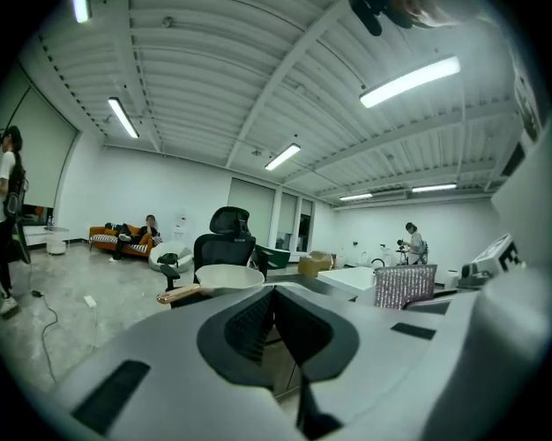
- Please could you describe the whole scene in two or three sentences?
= The photo shows a spacious room with white walls, an exposed white ceiling and long ceiling lights. A black office chair stands near the middle, with an orange sofa where someone is sitting to the left, and other people are standing at the far left and towards the back right. The pale body of the gripper, with its dark jaws, fills the foreground.
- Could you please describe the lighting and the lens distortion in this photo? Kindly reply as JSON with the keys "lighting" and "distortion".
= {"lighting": "bright tube-style ceiling lights with a slightly greenish cast", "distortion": "strong wide-angle fisheye curvature with dark corners"}
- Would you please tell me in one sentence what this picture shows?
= It is a wide-angle view from a gripper in a large white room, with a light-coloured pan with a wooden handle just ahead and furniture and people in the background.
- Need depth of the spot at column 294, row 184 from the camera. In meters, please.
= 4.70
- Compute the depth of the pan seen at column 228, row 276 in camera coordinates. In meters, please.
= 0.66
